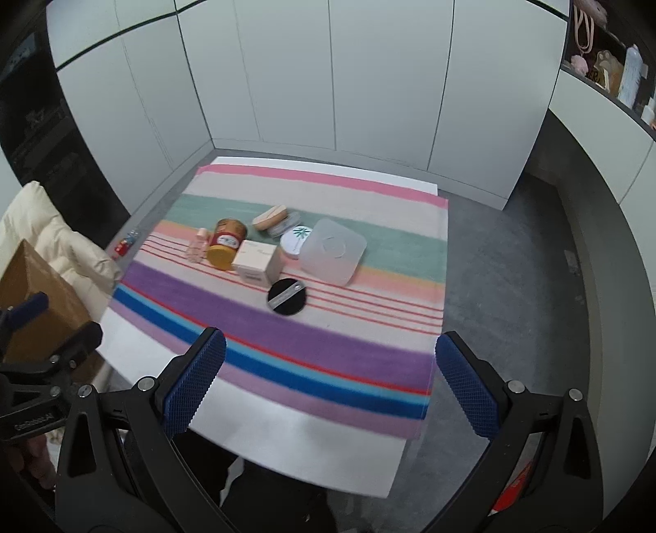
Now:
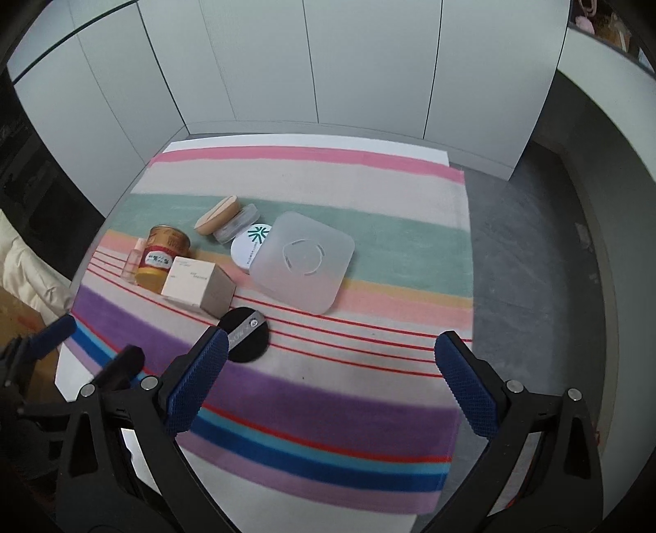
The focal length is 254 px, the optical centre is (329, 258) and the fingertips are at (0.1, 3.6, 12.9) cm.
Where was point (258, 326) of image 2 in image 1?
[300, 290]
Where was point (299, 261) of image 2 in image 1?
[331, 249]
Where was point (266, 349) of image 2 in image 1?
[303, 307]
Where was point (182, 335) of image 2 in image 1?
[238, 298]
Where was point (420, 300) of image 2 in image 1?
[409, 282]
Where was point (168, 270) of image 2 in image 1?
[237, 249]
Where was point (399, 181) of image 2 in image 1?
[399, 205]
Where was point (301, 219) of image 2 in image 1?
[332, 223]
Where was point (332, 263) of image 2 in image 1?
[351, 253]
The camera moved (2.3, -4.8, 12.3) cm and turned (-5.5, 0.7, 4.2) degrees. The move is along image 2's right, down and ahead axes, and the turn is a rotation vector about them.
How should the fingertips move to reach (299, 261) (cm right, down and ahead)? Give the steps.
Match in image 1: (331, 249)
Lens distortion: small
Corrected for the turn = (331, 249) rotated by (5.5, -0.7, -4.2) degrees = (326, 224)
Parallax in y = 224 - 261 = -37 px
Pixels from centre = 224 - 258 = -34 px
Depth = (focal length * move down - pixels from centre * move ahead) / parallax = (254 * (-4.8) - (-34) * 12.3) / (-37) = (-1219.2 - (-418.2)) / (-37) = -801 / (-37) = 21.6 cm
Right of the camera = (x - centre x) * depth / focal length = (299 - 329) * 21.6 / 254 = -2.6 cm
Down from the camera = (y - centre y) * depth / focal length = (261 - 258) * 21.6 / 254 = 0.3 cm
From the fingertips = (right, down, depth) - fingertips = (-2.6, 0.3, 21.6) - (0.1, 3.6, 12.9) = (-2.7, -3.3, 8.7) cm
Between the fingers? no
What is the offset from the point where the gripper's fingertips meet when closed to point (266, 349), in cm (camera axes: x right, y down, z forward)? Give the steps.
Match in image 1: (303, 307)
Lens distortion: too large to triangulate
Estimated depth: about 21.9 cm
Right of the camera: about -5.8 cm
Down from the camera: about 8.5 cm
From the fingertips = (right, down, depth) - fingertips = (-5.8, 8.5, 21.9) - (0.1, 3.6, 12.9) = (-5.9, 4.9, 9.0) cm
Between the fingers? no
